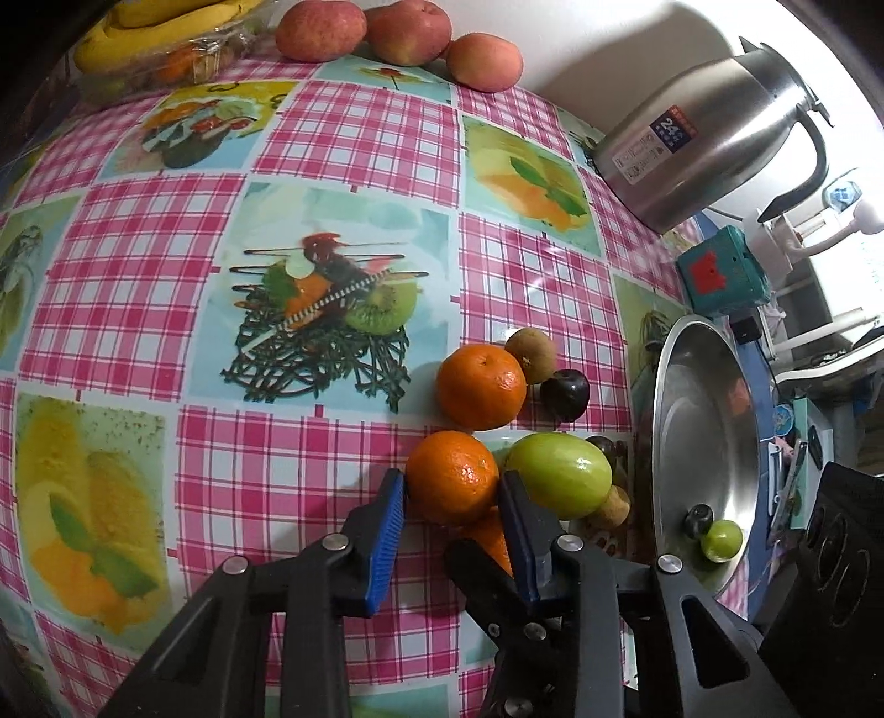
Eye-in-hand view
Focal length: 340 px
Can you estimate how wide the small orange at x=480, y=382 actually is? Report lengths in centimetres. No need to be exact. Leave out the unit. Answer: 4
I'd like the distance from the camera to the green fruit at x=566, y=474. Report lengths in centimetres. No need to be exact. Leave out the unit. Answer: 13
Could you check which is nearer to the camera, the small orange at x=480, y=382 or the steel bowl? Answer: small orange
